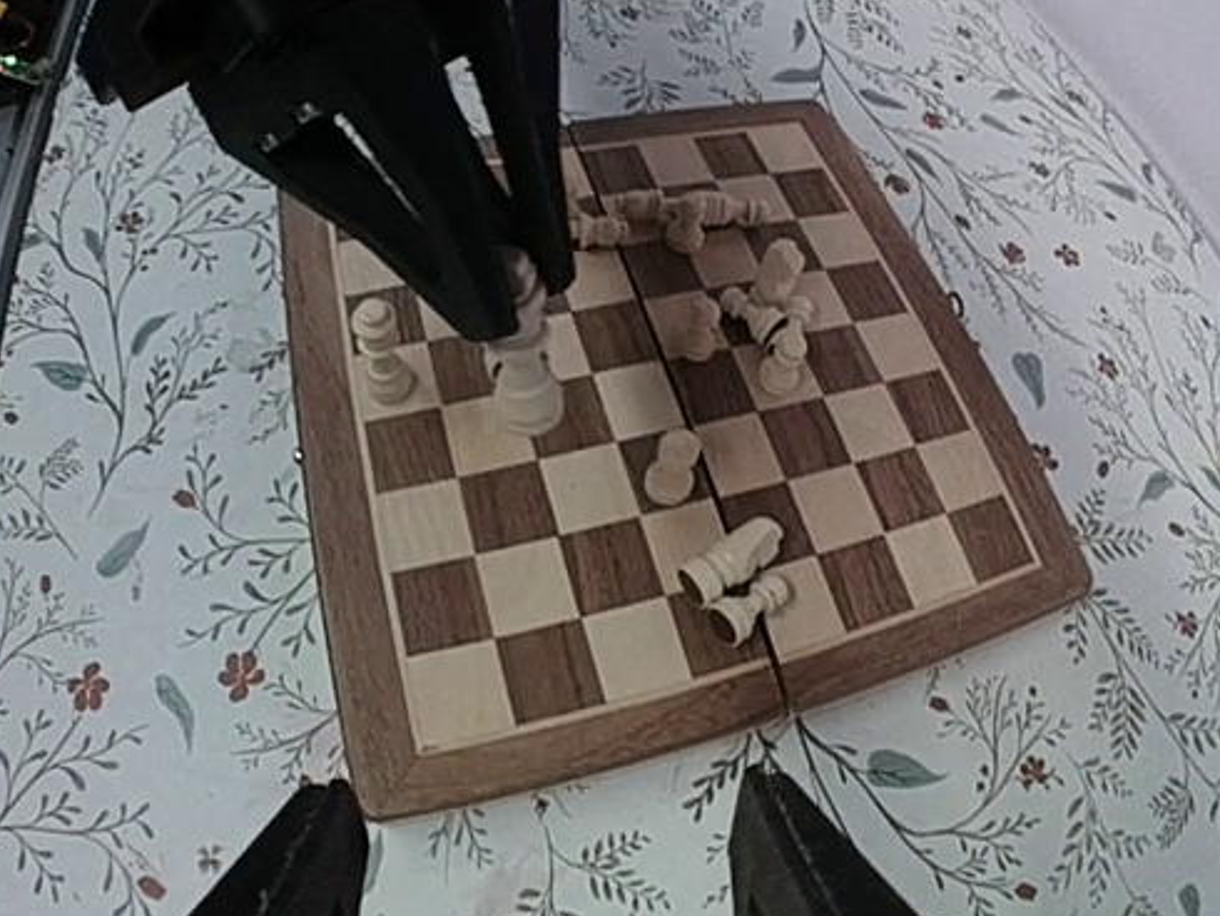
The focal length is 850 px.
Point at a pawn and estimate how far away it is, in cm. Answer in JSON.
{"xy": [668, 479], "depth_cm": 29.7}
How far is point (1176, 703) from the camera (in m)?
0.274
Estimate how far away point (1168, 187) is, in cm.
44.5
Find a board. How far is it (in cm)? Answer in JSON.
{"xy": [519, 645], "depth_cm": 27.1}
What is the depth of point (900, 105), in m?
0.464
